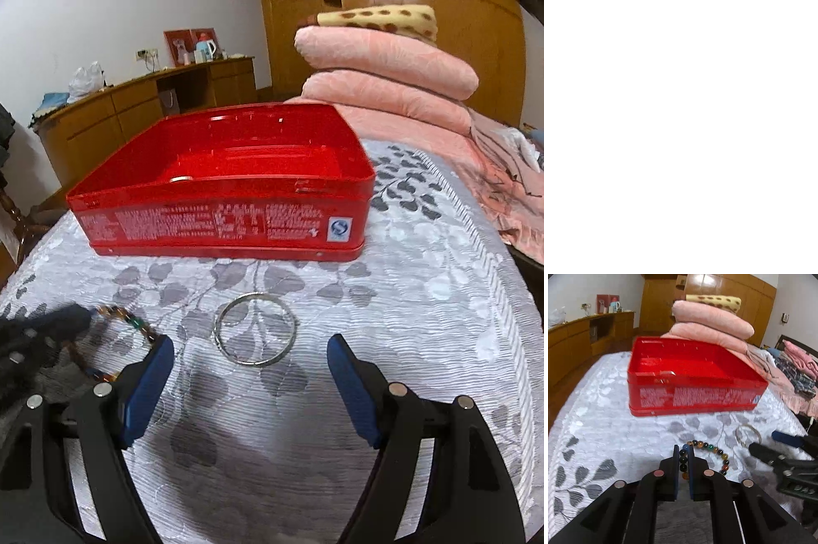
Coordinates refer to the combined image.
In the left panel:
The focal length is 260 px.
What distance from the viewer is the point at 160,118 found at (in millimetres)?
1478

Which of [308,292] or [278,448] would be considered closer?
[278,448]

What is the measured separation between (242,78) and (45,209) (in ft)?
7.107

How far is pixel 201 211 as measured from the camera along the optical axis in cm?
16.3

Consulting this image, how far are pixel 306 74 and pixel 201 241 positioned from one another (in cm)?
392.1

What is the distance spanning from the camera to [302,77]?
2.923 m

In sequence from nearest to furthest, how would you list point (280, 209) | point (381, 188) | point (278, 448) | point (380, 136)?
point (278, 448) → point (280, 209) → point (381, 188) → point (380, 136)

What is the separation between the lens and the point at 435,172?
0.285 m

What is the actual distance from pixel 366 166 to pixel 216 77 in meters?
2.353

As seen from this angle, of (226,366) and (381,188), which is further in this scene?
(381,188)

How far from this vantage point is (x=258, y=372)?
0.437ft

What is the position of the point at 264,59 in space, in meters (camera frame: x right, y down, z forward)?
(-0.022, -3.148, 2.856)

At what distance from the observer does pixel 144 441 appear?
0.342 feet

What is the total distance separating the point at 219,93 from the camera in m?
1.873

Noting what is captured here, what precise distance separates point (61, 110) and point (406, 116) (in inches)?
64.20

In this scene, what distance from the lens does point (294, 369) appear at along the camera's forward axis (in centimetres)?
13.3

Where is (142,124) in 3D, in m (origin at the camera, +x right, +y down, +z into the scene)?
(-0.851, -1.007, 1.369)
